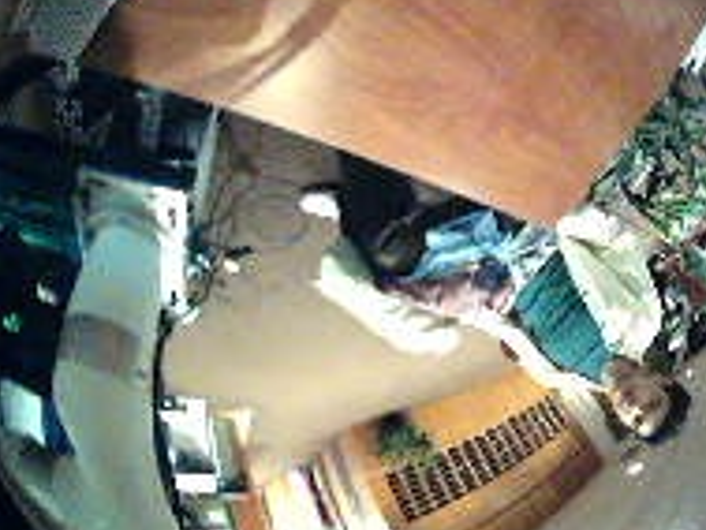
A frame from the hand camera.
### what depth is pixel (x=536, y=195) at
Report lengths in cm. No need to be exact.
approximately 29 centimetres

### Is pixel (x=240, y=46) or is pixel (x=323, y=136) the farther one from the camera?
pixel (x=323, y=136)

### depth of pixel (x=278, y=334)
Report lengths in cm. No need to be exact.
approximately 182 centimetres

